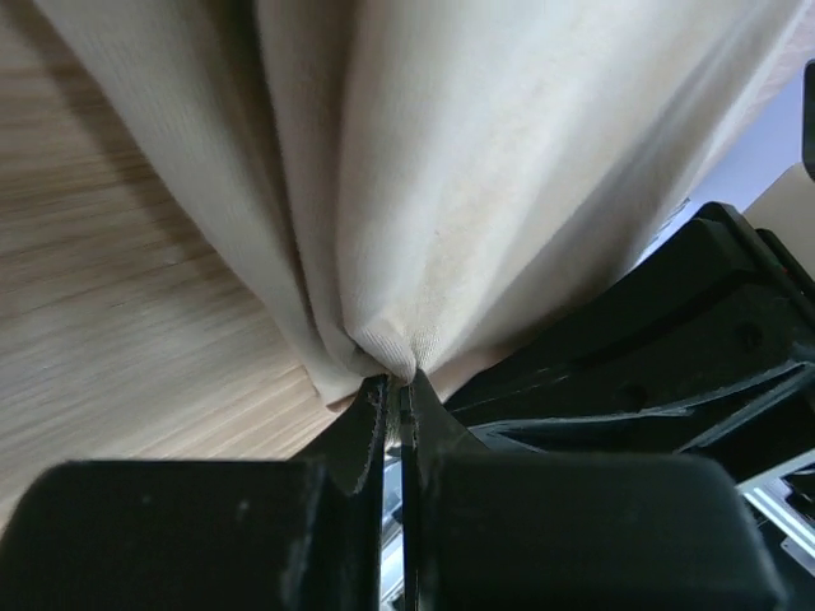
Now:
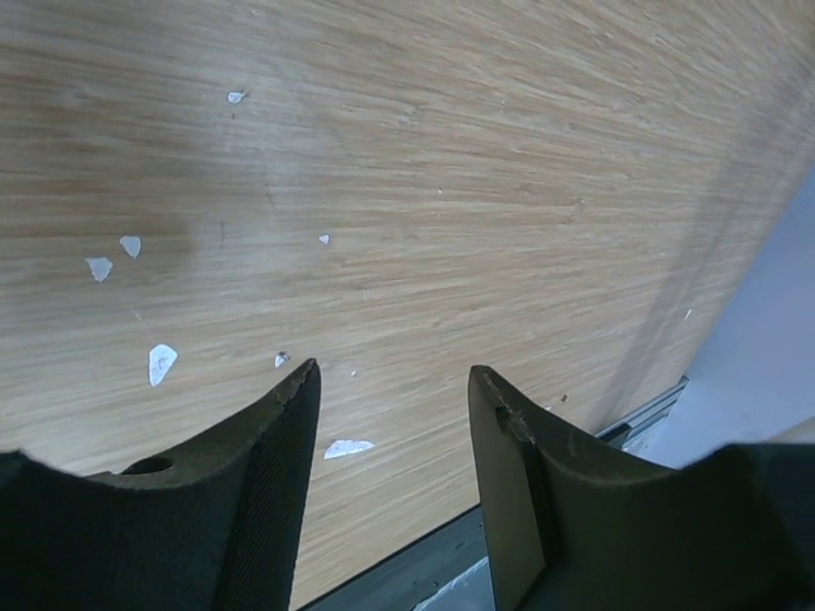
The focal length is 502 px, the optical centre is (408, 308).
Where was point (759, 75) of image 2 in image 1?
out of view
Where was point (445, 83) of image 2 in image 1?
out of view
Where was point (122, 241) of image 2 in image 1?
out of view
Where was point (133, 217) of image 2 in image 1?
out of view
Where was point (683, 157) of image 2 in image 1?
out of view
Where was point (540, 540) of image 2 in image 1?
on the gripper
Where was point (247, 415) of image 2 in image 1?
on the gripper
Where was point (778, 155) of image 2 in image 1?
out of view
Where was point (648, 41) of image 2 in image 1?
out of view
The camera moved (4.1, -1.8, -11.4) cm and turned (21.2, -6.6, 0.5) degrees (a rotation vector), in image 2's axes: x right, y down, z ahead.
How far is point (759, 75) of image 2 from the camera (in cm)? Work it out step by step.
In image 1: out of view, so can't triangulate
Depth by eye ≈ 37.2 cm
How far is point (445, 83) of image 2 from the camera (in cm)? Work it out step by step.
In image 1: out of view, so can't triangulate
Depth by eye ≈ 18.6 cm
